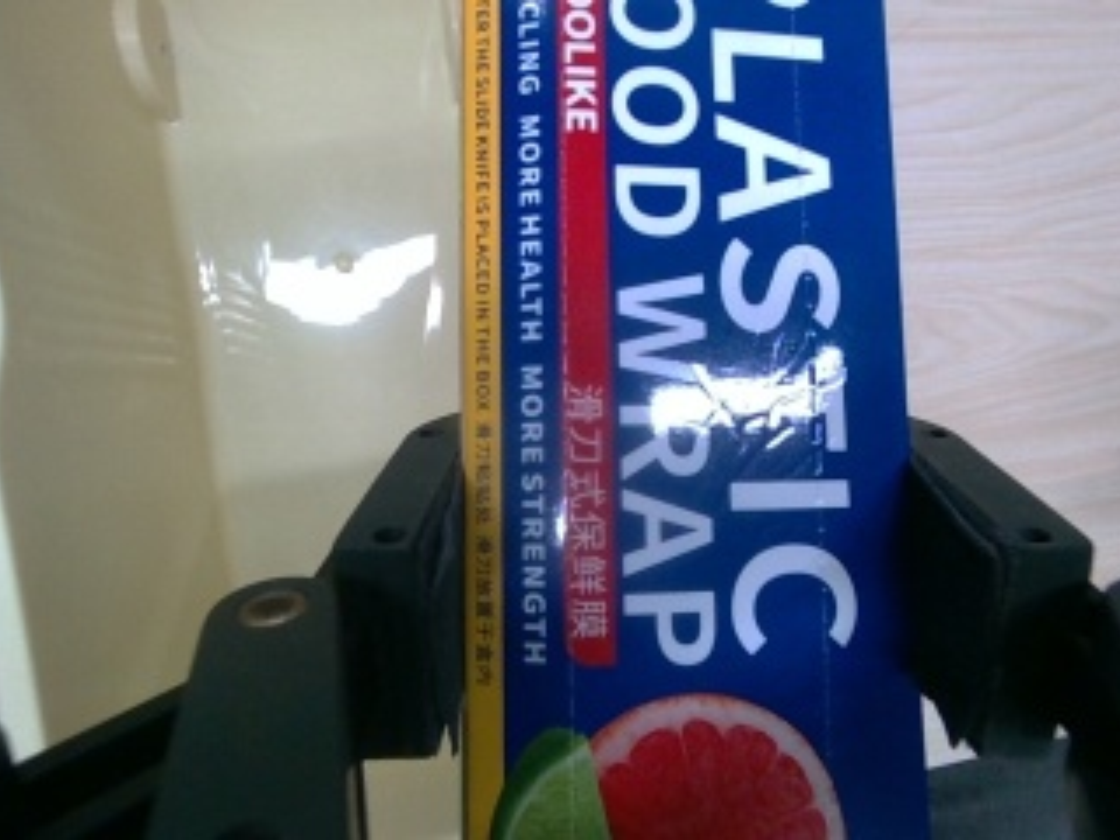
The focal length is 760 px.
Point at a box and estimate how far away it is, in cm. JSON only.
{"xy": [694, 708], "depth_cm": 8.3}
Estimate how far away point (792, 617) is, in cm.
8.6
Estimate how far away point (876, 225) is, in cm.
9.3
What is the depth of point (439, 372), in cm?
36.1
